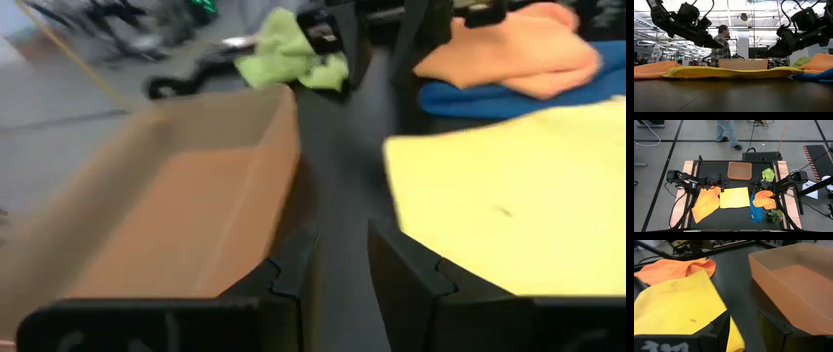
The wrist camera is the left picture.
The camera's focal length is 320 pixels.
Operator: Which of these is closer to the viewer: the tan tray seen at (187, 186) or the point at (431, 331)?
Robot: The closer one is the point at (431, 331).
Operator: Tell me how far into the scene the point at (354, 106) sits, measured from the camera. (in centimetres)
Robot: The point at (354, 106) sits about 38 centimetres away.
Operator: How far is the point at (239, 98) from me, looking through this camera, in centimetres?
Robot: About 32 centimetres from the camera.
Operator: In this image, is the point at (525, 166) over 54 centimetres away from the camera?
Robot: no
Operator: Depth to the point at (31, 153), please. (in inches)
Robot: 105 inches or so.
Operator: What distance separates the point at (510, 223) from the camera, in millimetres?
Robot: Around 215 millimetres.
